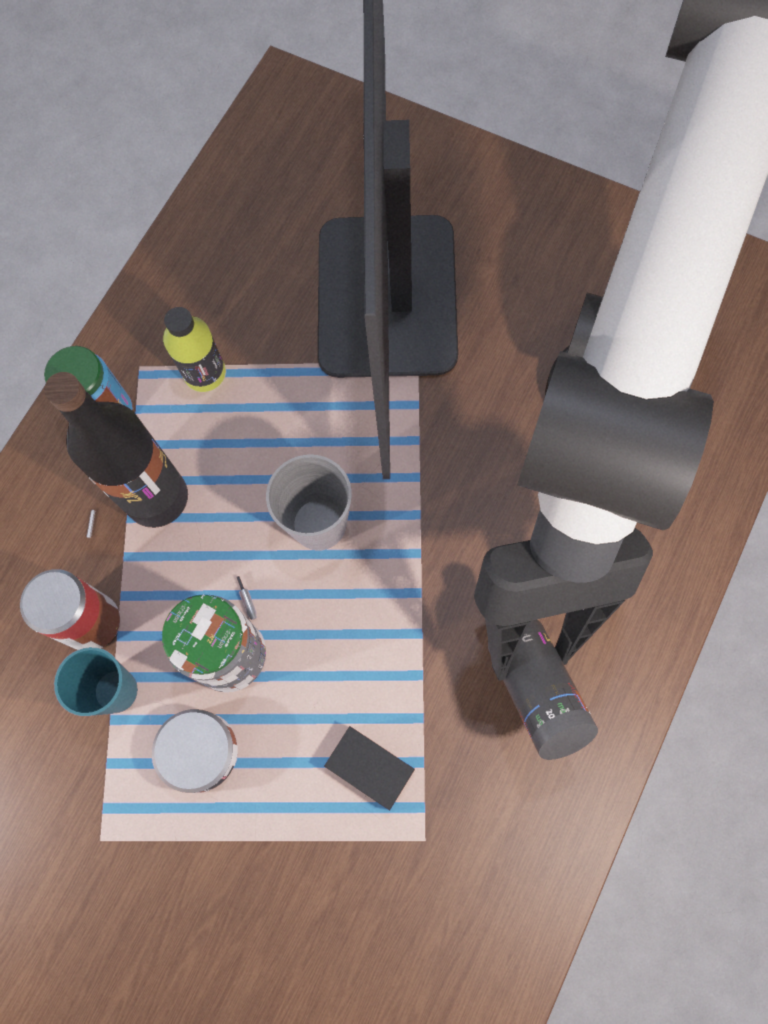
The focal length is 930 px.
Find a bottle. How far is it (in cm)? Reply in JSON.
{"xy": [548, 697], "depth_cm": 85.1}
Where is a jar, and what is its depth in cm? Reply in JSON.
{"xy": [213, 643], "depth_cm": 88.9}
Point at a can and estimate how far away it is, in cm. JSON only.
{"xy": [194, 751], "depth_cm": 96.5}
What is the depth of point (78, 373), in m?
1.010
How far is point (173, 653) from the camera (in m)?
0.888
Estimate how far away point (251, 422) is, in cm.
111.0
